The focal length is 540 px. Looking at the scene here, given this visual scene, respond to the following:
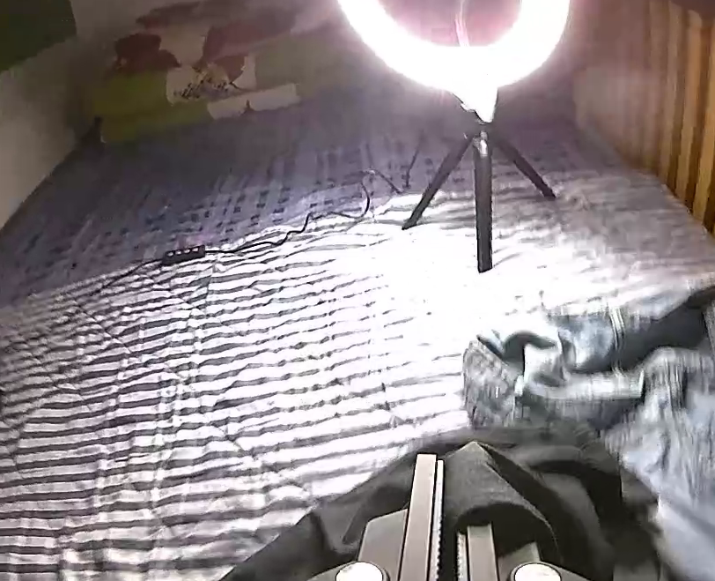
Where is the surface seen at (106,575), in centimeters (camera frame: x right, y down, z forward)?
(-22.8, 23.7, 39.0)

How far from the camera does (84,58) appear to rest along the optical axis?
1.593m

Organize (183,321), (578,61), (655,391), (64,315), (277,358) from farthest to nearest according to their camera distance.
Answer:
(578,61)
(64,315)
(183,321)
(277,358)
(655,391)

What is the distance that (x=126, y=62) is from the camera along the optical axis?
1266 millimetres

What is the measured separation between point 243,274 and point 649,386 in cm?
50.4

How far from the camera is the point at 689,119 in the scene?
0.588 metres

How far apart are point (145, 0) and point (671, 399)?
5.959ft

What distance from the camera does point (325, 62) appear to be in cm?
127.1

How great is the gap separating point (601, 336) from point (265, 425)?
314mm

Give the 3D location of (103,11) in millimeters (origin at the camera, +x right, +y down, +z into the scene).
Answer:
(-884, -929, 1515)

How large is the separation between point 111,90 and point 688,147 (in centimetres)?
135.6

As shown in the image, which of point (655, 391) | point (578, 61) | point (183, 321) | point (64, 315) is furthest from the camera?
point (578, 61)

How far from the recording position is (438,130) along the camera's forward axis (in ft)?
3.202

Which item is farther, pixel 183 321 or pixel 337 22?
pixel 337 22

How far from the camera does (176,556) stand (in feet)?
1.298

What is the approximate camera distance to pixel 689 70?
0.561 metres

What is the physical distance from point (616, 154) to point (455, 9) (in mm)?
398

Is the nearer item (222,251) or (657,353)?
(657,353)

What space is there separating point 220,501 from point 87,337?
37.3cm

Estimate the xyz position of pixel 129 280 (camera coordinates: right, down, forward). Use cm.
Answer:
(-34.6, -1.8, 77.3)

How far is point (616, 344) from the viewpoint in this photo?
429 mm

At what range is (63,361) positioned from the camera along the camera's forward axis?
65.5 cm

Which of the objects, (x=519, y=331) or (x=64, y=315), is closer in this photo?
(x=519, y=331)
